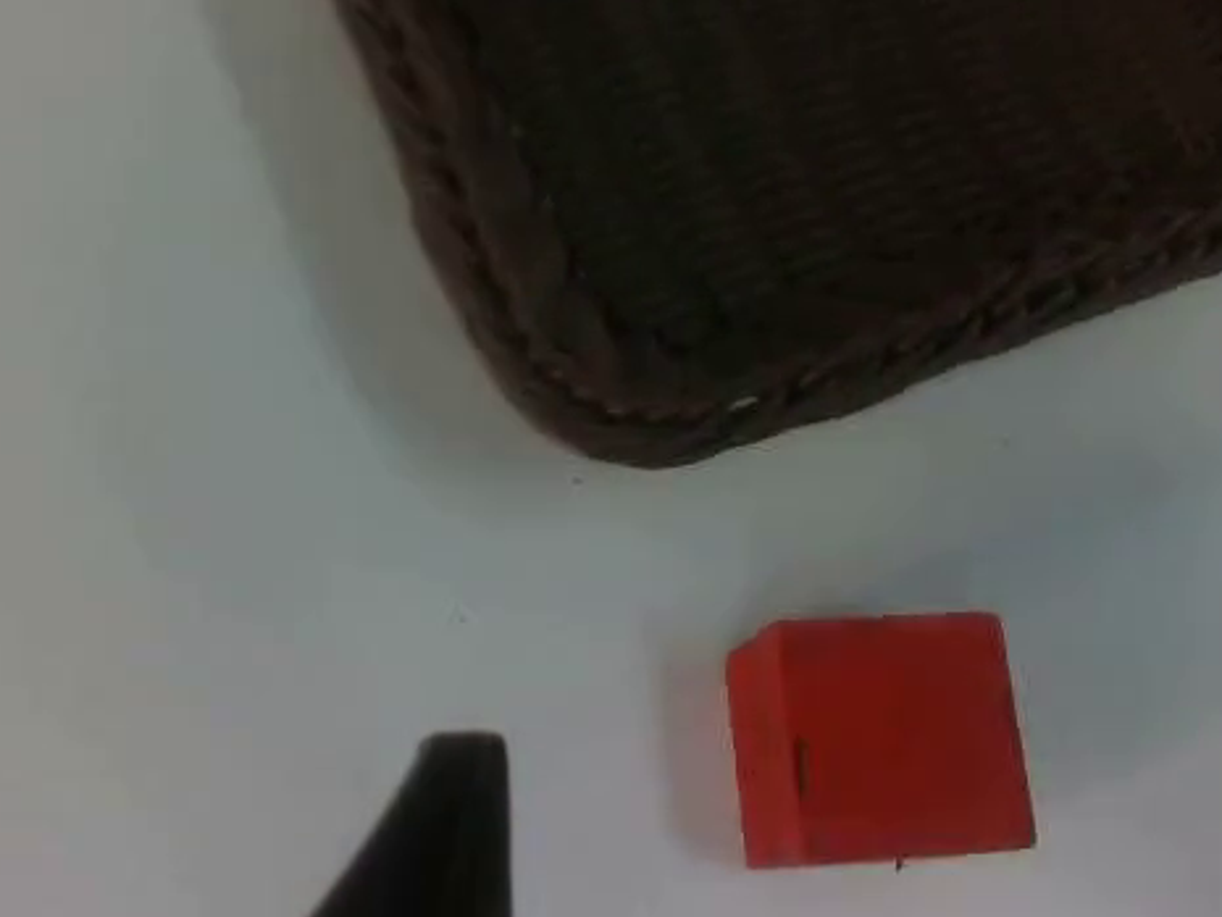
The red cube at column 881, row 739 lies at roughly 33 centimetres from the camera.
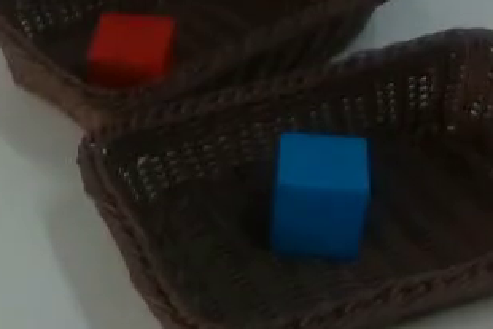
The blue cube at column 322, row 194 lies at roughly 53 centimetres from the camera.
